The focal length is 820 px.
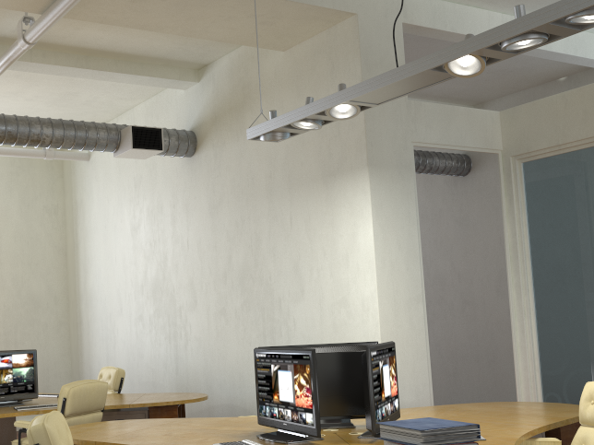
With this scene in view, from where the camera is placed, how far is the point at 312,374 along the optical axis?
473 centimetres

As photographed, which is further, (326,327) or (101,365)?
(101,365)

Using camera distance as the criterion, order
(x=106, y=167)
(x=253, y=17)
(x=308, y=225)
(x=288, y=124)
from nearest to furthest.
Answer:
(x=288, y=124) < (x=253, y=17) < (x=308, y=225) < (x=106, y=167)

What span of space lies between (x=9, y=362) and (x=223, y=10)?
4082mm

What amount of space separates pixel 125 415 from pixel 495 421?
3.85m

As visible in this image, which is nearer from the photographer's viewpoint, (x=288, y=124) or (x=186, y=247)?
(x=288, y=124)

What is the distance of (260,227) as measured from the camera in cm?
855

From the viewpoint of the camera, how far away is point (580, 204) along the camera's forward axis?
25.8 feet

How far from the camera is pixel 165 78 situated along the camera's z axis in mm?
9315

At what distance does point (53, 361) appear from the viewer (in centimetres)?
1231

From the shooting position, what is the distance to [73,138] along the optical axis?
863 cm

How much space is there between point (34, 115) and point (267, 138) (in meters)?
5.71

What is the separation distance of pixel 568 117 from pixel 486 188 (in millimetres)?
4394

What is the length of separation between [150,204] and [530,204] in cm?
464

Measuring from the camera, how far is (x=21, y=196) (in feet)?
40.5

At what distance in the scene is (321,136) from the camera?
7.83 metres

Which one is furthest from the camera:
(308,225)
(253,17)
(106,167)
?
(106,167)

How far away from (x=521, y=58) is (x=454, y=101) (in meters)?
1.86

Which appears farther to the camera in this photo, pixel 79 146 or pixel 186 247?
pixel 186 247

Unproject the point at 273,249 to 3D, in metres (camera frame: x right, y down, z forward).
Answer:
(-0.25, 0.27, 8.37)

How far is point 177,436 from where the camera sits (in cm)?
527

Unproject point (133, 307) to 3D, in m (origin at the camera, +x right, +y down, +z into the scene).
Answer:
(-2.20, 1.14, 10.81)

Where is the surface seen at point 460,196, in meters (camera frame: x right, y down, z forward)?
(2.37, -0.37, 12.63)
